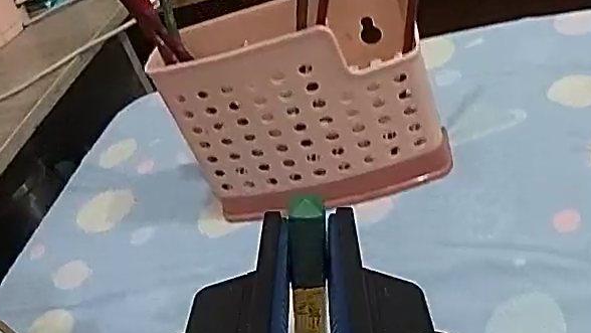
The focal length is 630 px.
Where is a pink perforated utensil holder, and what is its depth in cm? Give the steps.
Location: (280, 113)
Opposite edges: (184, 137), (425, 69)
Size in pixels = √((425 − 184)² + (137 − 69)²) = 250 px
True size ≈ 17.9 cm
Depth = focal length × true size ÷ size in pixels = 630 × 17.9 ÷ 250 = 45.1 cm
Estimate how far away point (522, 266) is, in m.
0.35
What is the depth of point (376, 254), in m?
0.41
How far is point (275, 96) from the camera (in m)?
0.42
